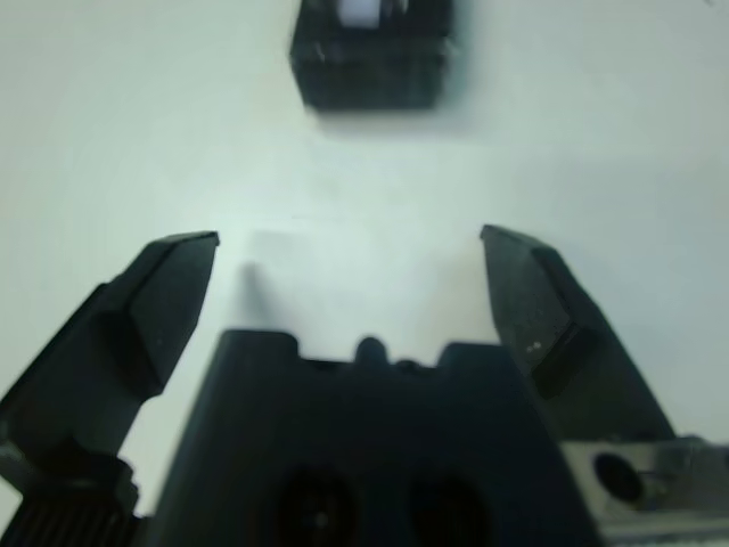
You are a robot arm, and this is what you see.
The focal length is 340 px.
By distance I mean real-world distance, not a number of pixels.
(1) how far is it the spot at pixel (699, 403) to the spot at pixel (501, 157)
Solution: roughly 4.1 inches
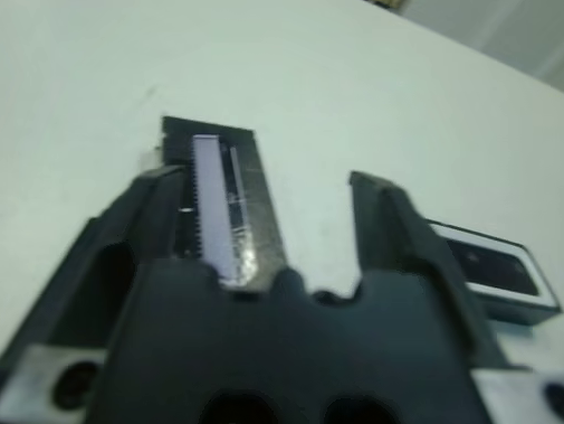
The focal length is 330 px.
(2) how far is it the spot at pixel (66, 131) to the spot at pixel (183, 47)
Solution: roughly 5.5 inches
